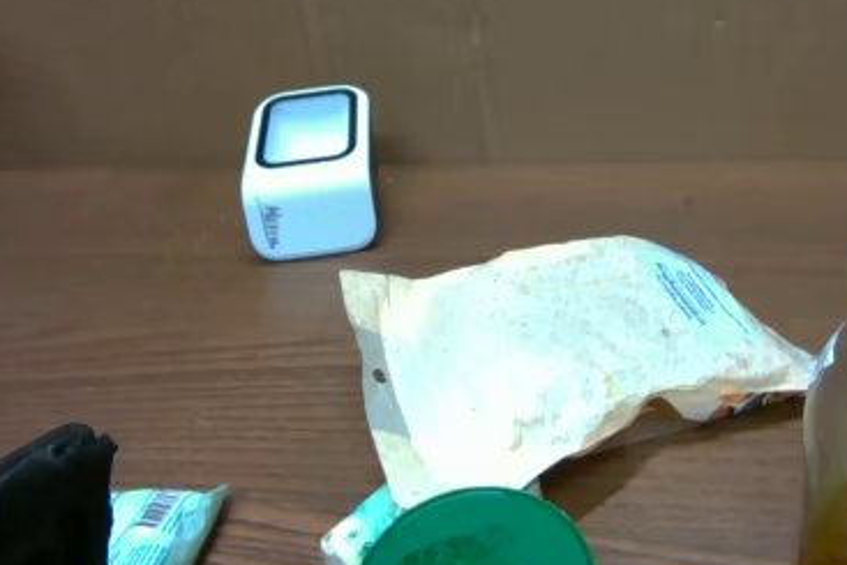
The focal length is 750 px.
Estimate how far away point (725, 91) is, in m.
0.58
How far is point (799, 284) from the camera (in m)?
0.44
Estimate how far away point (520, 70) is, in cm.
61.4
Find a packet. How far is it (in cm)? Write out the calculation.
Position in the image: (587, 333)
Endpoints: (365, 392), (756, 320)
Size in pixels = √((756 - 365)² + (392 - 320)²) = 398 px
True size ≈ 18.9 cm
Distance = focal length · true size / size in pixels = 750 · 18.9 / 398 = 35.6 cm
